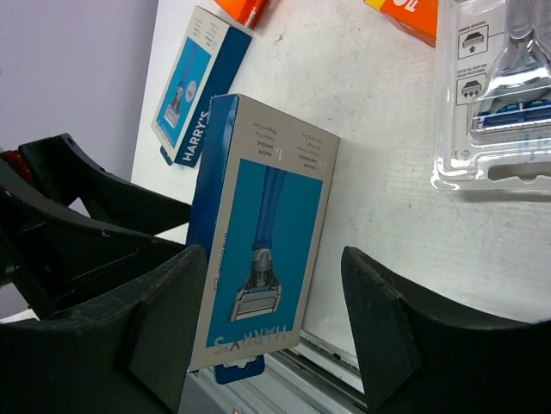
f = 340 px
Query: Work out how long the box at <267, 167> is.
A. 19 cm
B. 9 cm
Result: A. 19 cm
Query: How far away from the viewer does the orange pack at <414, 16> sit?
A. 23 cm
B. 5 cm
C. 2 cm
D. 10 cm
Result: A. 23 cm
